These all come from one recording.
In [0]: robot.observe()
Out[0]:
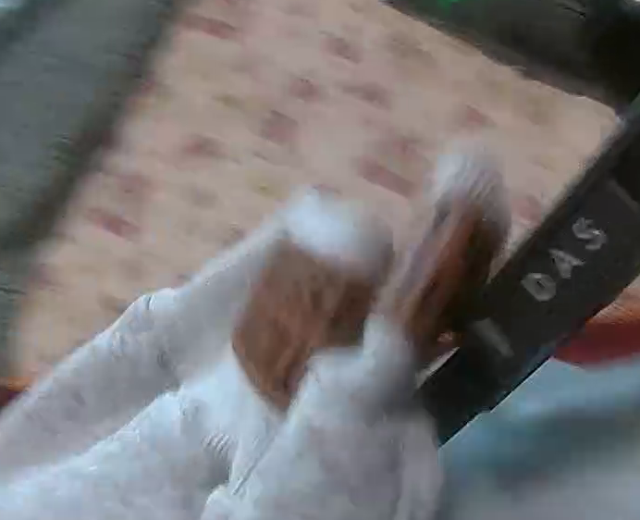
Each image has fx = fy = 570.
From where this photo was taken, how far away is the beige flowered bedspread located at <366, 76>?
20.5 inches
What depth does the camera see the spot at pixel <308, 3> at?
21.0 inches
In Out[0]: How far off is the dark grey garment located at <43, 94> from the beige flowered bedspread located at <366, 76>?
12.3 inches
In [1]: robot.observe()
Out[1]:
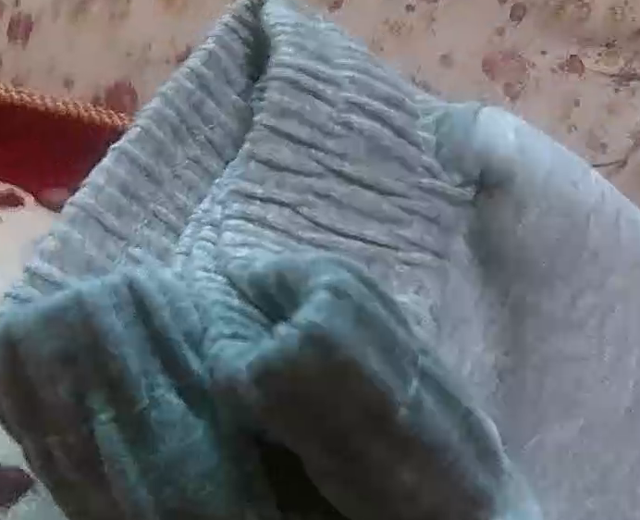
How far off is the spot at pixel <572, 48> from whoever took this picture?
20.2 inches
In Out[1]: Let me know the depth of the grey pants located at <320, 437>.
1.9 inches
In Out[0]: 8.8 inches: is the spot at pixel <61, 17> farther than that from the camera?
Yes
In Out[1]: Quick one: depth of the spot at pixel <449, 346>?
4.2 inches
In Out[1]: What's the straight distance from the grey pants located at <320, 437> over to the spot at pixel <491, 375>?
2.7 inches
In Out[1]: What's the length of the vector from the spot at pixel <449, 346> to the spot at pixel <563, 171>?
1.7 inches
